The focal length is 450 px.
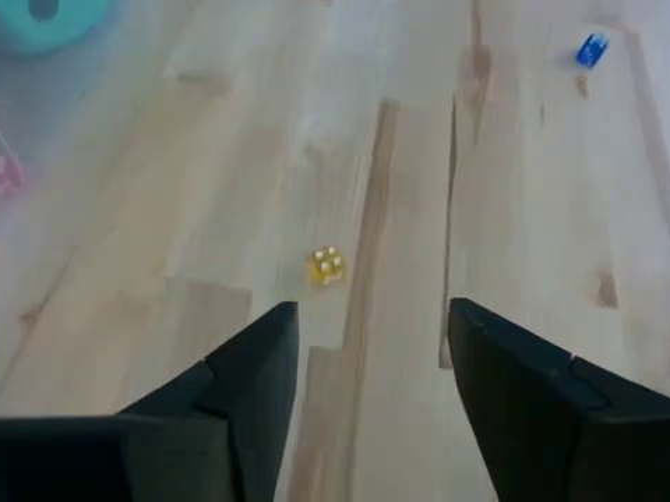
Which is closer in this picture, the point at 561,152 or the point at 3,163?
the point at 3,163

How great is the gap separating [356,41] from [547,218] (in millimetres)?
164

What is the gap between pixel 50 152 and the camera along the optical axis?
23.6 cm

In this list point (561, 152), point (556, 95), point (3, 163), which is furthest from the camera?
point (556, 95)

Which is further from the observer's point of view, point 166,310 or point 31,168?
point 31,168

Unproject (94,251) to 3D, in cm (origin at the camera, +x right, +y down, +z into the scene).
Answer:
(-11.3, 0.0, 21.3)

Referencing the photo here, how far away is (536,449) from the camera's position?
6.9 centimetres

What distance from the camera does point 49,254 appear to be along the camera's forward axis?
0.21 meters

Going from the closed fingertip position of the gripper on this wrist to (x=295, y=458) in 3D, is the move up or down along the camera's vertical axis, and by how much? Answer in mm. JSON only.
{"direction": "down", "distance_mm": 64}

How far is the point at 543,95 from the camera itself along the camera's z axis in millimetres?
284

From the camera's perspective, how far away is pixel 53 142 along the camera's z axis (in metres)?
0.24

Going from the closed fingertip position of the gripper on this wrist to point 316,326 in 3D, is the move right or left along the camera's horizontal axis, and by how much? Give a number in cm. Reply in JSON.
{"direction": "left", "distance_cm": 2.0}

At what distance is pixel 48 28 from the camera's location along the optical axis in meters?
0.25

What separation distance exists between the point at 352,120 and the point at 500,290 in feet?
0.41

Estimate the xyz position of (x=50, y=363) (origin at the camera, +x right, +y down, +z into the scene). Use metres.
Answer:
(-0.118, 0.047, 0.189)

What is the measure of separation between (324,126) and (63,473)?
24.1cm

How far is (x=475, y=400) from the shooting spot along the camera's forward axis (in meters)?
0.09

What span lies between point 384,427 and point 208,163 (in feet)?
0.51

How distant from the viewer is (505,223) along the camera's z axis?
0.24m

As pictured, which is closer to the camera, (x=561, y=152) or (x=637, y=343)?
(x=637, y=343)

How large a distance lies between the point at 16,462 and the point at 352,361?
0.561 feet

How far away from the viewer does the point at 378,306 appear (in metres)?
0.21

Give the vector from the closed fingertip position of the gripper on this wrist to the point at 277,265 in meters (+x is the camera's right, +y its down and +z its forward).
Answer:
(-0.039, -0.011, 0.108)

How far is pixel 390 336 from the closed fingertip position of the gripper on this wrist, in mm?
99

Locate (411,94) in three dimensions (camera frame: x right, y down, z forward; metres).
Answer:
(0.046, -0.096, 0.276)

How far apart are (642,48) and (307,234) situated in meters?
0.28

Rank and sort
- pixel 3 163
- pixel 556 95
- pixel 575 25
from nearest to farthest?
pixel 3 163
pixel 556 95
pixel 575 25
